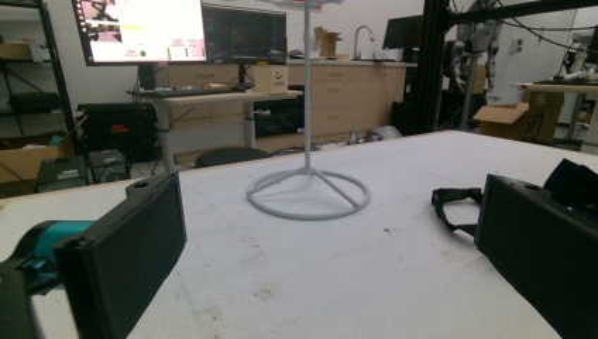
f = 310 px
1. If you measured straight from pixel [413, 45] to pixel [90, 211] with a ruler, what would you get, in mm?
The segment joining pixel [413, 45] and pixel [90, 211] has a length of 3697 mm.
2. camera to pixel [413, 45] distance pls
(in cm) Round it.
The camera is separated from pixel [413, 45] by 338 cm.
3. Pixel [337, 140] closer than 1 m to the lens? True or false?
False
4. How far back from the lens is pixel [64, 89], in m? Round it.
The z-distance from the camera to pixel [64, 89] is 2.28 m.
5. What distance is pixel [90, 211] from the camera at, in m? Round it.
Pixel [90, 211] lies at roughly 0.30 m from the camera.
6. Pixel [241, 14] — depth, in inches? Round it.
Along the camera's viewing axis, pixel [241, 14] is 72 in out.
